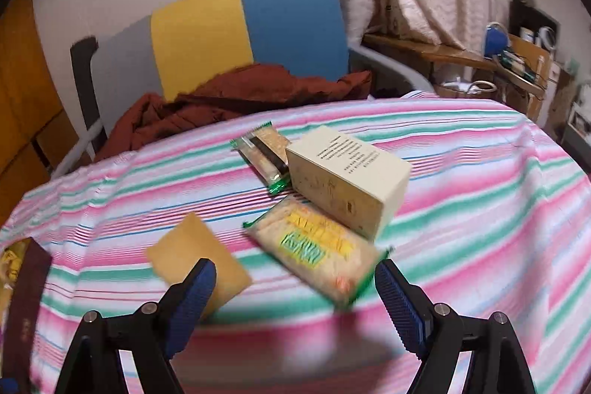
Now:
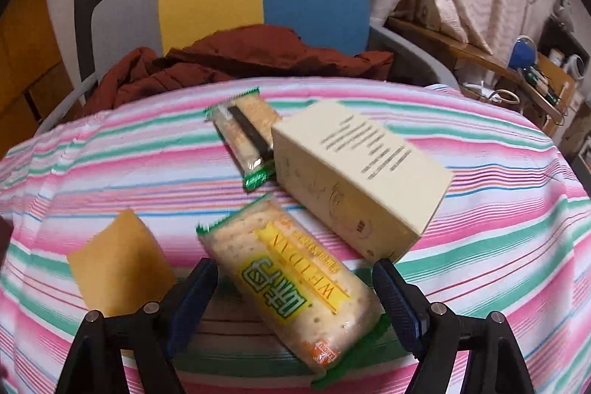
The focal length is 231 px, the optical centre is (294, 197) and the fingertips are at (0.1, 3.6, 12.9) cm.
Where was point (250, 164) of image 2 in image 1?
[272, 177]
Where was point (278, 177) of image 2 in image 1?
[293, 183]
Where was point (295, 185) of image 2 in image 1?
[305, 187]
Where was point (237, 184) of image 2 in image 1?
[264, 192]
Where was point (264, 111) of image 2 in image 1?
[278, 139]
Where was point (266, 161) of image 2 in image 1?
[283, 174]
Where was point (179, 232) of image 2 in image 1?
[229, 228]
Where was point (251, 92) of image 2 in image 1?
[265, 125]
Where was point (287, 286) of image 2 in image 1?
[311, 246]
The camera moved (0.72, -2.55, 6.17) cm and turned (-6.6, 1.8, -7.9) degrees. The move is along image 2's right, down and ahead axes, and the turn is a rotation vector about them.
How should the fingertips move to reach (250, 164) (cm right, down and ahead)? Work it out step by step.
In image 1: (272, 177)
Lens distortion: small
Corrected for the turn = (272, 177) rotated by (6.6, -1.8, 7.9) degrees = (269, 146)
Parallax in x = 269 - 250 = 19 px
Pixels from centre = 269 - 294 = -25 px
Depth = (focal length × move right - pixels from centre × move ahead) / parallax = (231 × 0.72 - (-25) × 6.17) / 19 = (166.32 - (-154.25)) / 19 = 320.57 / 19 = 16.9 cm
Right of the camera = (x - centre x) × depth / focal length = (250 - 294) × 16.9 / 231 = -3.2 cm
Down from the camera = (y - centre y) × depth / focal length = (164 - 197) × 16.9 / 231 = -2.4 cm
Offset = (right, down, depth) - fingertips = (-3.2, -2.4, 16.9) - (0.1, 3.6, 12.9) = (-3.3, -6.0, 4.0) cm
Is that point where the fingertips would close? no
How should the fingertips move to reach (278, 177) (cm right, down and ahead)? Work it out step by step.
In image 1: (293, 183)
Lens distortion: small
Corrected for the turn = (293, 183) rotated by (6.6, -1.8, 7.9) degrees = (290, 156)
Parallax in y = 156 - 177 = -21 px
Pixels from centre = 156 - 197 = -41 px
Depth = (focal length × move down - pixels from centre × move ahead) / parallax = (231 × (-2.55) - (-41) × 6.17) / (-21) = (-589.05 - (-252.97)) / (-21) = -336.08 / (-21) = 16.0 cm
Right of the camera = (x - centre x) × depth / focal length = (278 - 294) × 16.0 / 231 = -1.1 cm
Down from the camera = (y - centre y) × depth / focal length = (177 - 197) × 16.0 / 231 = -1.4 cm
Offset = (right, down, depth) - fingertips = (-1.1, -1.4, 16.0) - (0.1, 3.6, 12.9) = (-1.2, -5.0, 3.1) cm
Is that point where the fingertips would close? no
